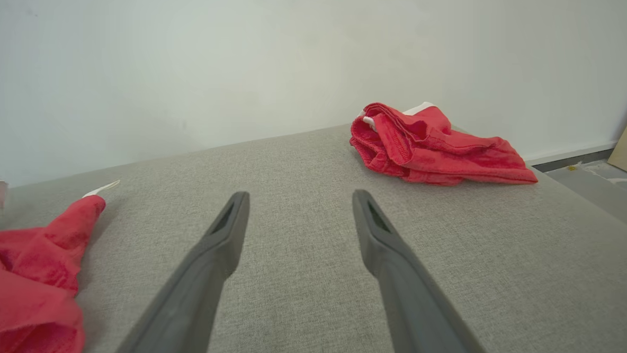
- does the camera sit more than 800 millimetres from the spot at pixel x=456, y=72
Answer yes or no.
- No.
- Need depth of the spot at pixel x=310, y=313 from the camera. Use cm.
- About 16.7 centimetres.
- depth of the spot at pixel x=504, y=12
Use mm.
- About 566 millimetres.
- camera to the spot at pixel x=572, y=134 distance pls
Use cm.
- About 76.2 centimetres.
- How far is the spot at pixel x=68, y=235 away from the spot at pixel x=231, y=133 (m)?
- About 0.400 metres.
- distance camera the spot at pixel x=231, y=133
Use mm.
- About 577 millimetres.
